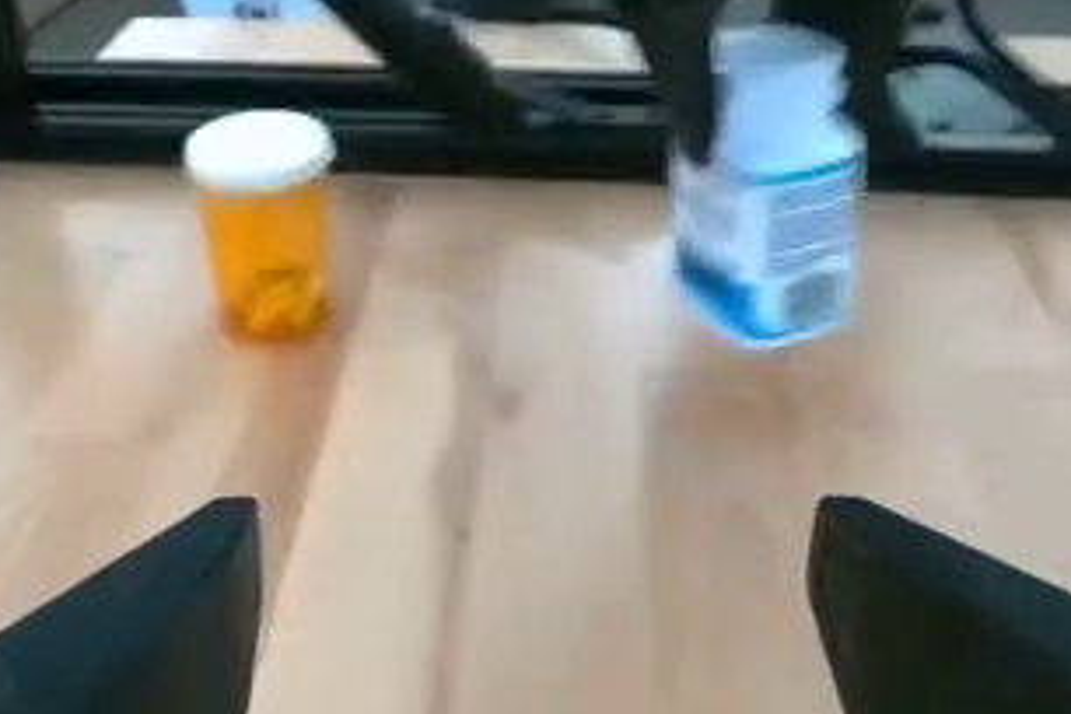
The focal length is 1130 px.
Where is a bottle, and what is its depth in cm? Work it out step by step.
Position in the image: (757, 201)
Edges: (766, 26), (766, 348)
Apparent size = 348 − 26 = 322 px
True size ≈ 9.5 cm
Distance from the camera = focal length × true size / apparent size = 1130 × 9.5 / 322 = 33.3 cm
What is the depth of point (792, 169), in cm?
31.4
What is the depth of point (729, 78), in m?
0.306
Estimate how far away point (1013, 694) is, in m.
0.075
